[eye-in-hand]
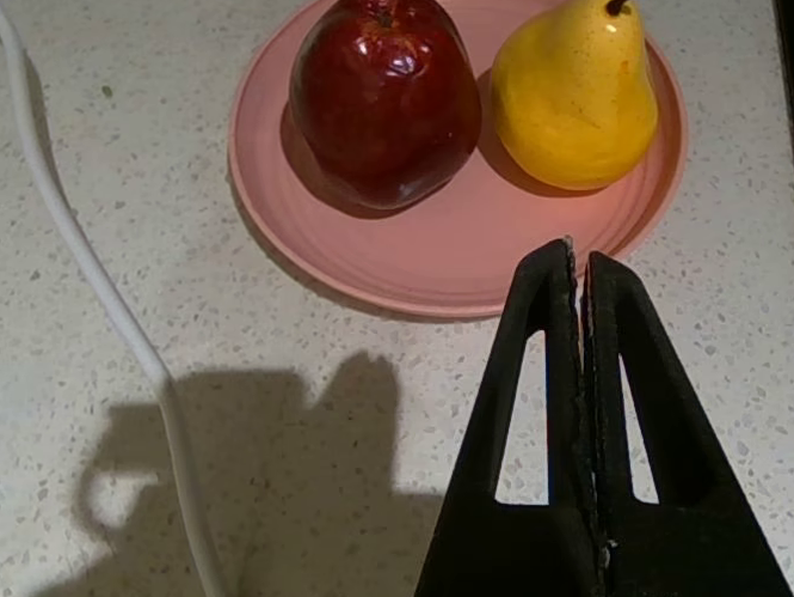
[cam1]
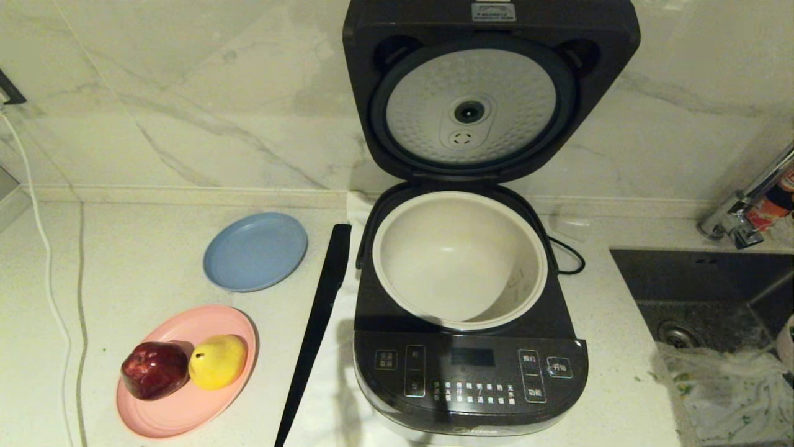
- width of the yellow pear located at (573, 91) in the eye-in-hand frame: 0.064 meters
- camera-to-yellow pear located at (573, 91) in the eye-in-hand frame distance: 0.293 meters
